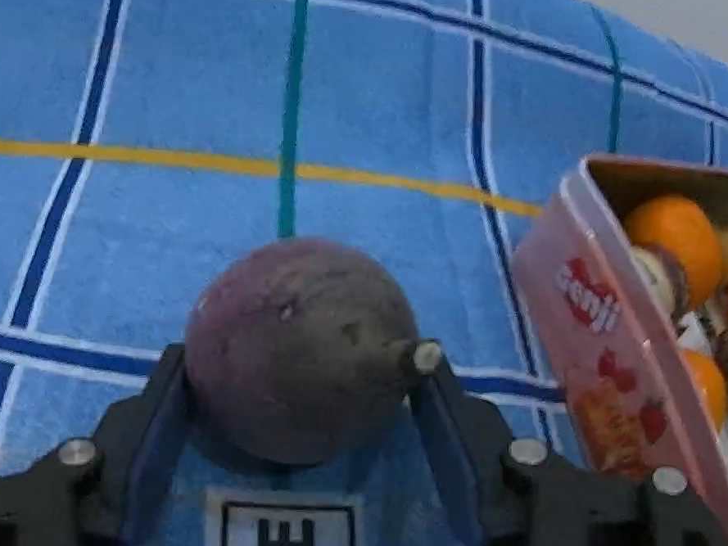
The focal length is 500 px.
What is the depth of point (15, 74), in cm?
17.5
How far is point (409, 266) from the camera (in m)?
0.162
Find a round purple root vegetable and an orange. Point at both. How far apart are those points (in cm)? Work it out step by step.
Round purple root vegetable: at (296, 343), depth ≈ 9.1 cm
Orange: at (668, 221), depth ≈ 14.6 cm
Offset across the image ≈ 13.6 cm
Depth offset = 14.6 − 9.1 = 5.5 cm
Total distance = √(offset across the image² + depth offset²) = √(13.6² + 5.5²) = 14.7 cm
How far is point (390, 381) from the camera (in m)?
0.094
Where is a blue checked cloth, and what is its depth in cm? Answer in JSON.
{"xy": [18, 288], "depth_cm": 13.4}
